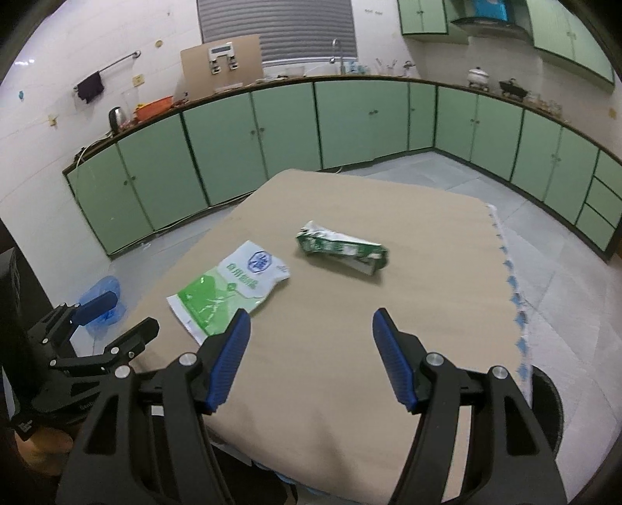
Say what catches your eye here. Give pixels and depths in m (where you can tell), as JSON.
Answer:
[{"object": "bag", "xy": [229, 287], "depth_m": 0.317}, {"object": "black trash bin", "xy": [546, 404]}, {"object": "carton", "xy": [342, 250], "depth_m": 0.319}]

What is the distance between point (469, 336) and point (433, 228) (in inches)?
8.33

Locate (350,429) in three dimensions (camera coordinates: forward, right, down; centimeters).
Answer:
(17.9, 3.5, 16.6)

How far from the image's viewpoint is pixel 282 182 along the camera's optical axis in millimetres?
578

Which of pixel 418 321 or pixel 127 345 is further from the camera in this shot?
pixel 418 321

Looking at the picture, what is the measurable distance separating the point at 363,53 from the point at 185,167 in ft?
6.373

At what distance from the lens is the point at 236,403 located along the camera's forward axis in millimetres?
206

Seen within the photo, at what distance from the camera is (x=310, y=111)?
4.573 ft

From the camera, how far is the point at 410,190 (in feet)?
1.587

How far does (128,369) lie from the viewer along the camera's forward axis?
6.2cm

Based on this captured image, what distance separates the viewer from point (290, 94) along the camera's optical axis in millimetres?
1271

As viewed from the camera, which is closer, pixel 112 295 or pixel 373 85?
pixel 112 295

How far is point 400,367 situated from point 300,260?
0.290 meters

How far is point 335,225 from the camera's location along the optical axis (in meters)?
0.417

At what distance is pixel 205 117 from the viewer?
1130mm

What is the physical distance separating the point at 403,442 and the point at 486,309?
197 millimetres

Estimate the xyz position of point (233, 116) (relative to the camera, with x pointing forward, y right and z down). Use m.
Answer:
(1.208, -0.484, -0.832)

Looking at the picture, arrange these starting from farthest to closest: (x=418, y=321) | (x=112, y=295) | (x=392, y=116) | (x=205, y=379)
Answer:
(x=392, y=116) → (x=418, y=321) → (x=112, y=295) → (x=205, y=379)
